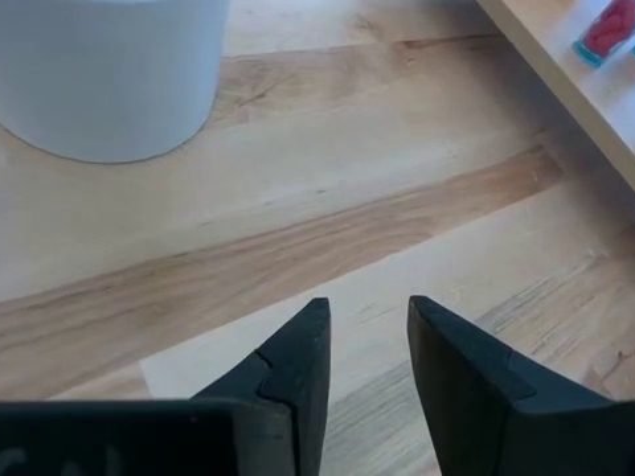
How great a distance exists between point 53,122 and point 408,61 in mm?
203

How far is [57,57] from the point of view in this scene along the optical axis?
0.126 m

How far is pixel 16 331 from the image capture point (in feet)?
0.445

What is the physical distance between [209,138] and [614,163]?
212 mm

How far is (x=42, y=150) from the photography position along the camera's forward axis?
166 mm

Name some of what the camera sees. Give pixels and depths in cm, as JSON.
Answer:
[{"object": "plant pot", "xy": [87, 66], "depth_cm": 13.0}]

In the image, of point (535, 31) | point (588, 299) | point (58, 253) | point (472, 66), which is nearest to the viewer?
point (58, 253)

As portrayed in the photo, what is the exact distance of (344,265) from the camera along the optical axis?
18.5 cm

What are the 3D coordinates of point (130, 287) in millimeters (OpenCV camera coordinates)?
(-66, 18, 152)

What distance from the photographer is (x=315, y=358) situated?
75 millimetres

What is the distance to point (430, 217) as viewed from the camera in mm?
213

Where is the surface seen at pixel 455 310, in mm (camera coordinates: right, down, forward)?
(63, 33, 192)

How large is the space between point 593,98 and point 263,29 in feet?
0.613

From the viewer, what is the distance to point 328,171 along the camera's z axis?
0.206 m

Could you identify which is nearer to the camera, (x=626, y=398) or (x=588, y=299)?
(x=626, y=398)

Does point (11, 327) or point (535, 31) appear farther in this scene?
point (535, 31)

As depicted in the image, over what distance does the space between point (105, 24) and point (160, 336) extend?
0.319 ft

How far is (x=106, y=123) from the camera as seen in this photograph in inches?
5.98
